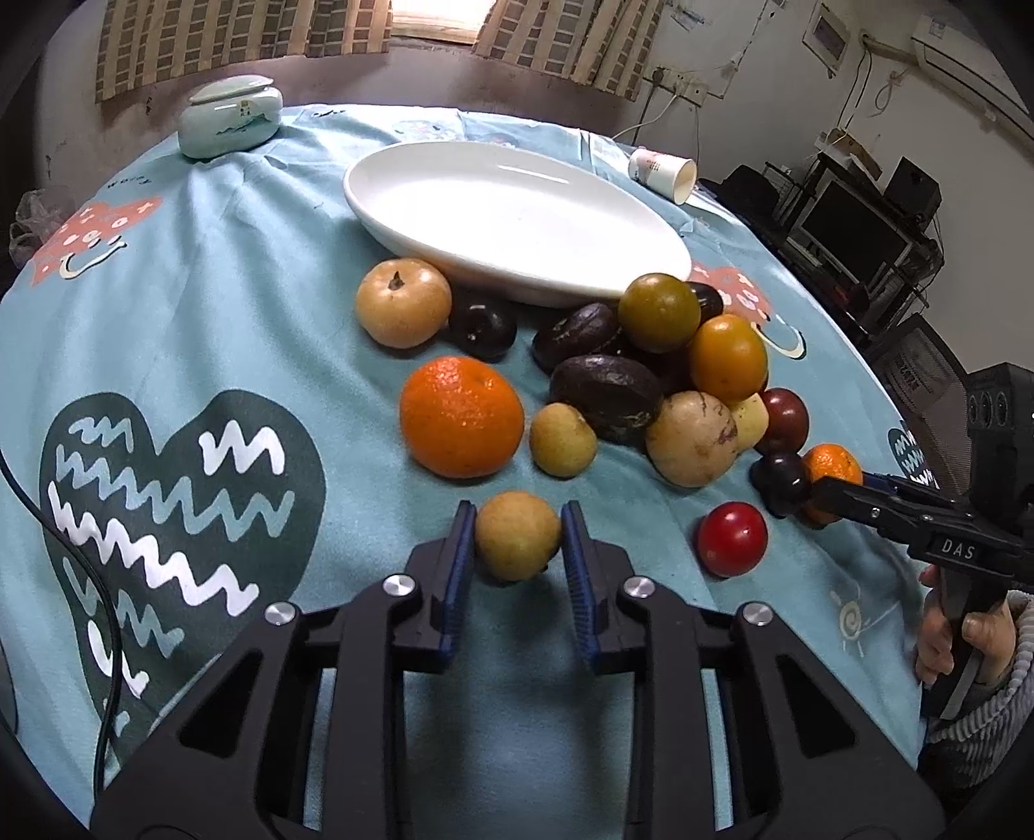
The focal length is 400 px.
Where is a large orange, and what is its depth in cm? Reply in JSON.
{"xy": [461, 415], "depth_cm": 12.6}
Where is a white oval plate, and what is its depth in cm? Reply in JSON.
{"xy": [522, 225], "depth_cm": 27.3}
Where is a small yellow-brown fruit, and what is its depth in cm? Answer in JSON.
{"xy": [515, 526], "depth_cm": 10.3}
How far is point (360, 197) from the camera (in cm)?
21.1
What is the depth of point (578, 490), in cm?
15.4
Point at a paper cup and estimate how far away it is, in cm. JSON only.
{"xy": [669, 176], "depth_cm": 43.3}
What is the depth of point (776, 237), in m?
0.927
